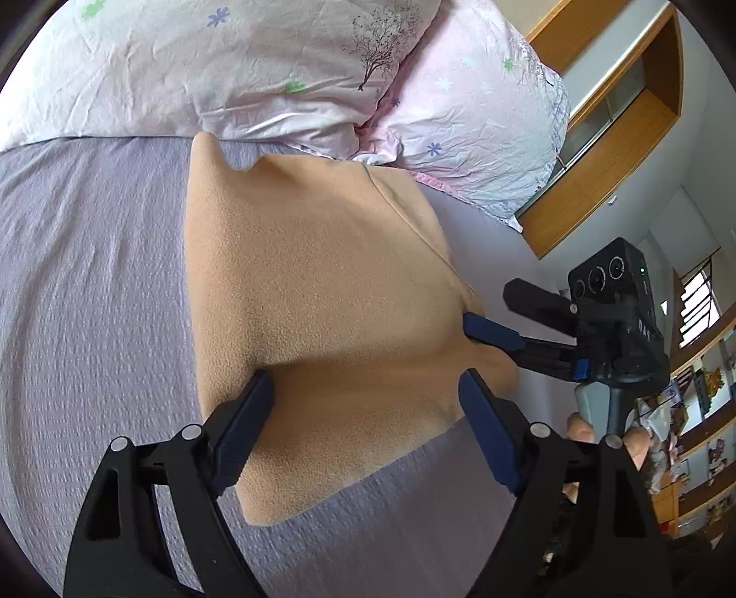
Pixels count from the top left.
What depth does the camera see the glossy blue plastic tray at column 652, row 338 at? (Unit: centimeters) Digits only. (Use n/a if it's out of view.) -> n/a
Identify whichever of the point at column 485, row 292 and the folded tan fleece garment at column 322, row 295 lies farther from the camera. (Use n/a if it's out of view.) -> point at column 485, row 292
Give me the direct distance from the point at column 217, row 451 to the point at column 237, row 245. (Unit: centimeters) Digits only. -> 8.6
